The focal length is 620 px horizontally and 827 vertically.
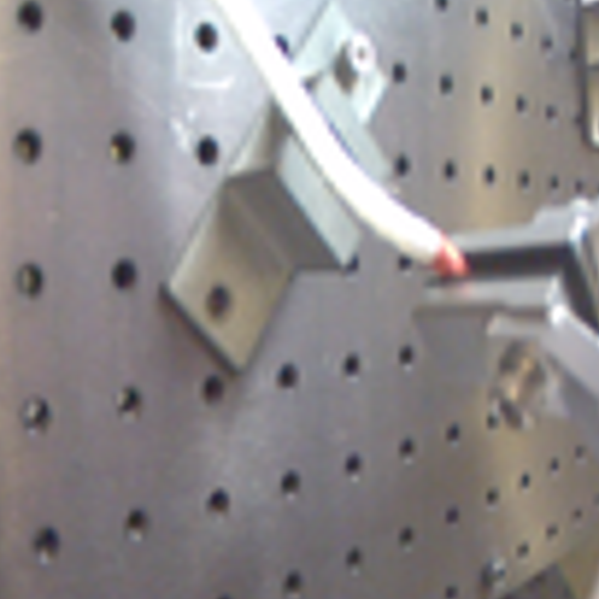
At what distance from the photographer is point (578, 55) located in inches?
11.29

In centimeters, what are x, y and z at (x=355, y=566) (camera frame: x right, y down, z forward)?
(1.9, 6.9, 20.5)

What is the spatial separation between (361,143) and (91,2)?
0.255 ft

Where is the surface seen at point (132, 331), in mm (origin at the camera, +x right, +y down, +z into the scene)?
(-44, 6, 158)

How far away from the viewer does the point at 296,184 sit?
5.99 inches

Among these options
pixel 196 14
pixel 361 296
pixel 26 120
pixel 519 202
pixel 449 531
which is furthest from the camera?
pixel 519 202

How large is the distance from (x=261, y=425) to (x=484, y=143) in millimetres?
128

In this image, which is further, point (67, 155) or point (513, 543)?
point (513, 543)

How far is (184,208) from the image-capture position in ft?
0.544

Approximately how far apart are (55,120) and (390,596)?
164 mm

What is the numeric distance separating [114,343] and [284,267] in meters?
0.053

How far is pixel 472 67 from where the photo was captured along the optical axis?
0.772 feet

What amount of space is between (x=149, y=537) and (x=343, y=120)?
0.326 ft

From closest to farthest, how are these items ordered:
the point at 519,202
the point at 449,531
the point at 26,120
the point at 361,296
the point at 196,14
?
the point at 26,120, the point at 196,14, the point at 361,296, the point at 449,531, the point at 519,202

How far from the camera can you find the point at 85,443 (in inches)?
5.92

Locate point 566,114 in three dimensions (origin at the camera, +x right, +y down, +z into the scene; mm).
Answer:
(130, -68, 278)

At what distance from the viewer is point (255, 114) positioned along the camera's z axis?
0.178 metres

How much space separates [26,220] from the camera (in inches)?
5.54

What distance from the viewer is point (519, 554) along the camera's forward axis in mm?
265

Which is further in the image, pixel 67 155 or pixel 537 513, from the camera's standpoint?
pixel 537 513

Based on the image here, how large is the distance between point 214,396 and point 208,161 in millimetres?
51

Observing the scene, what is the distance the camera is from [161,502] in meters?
0.163
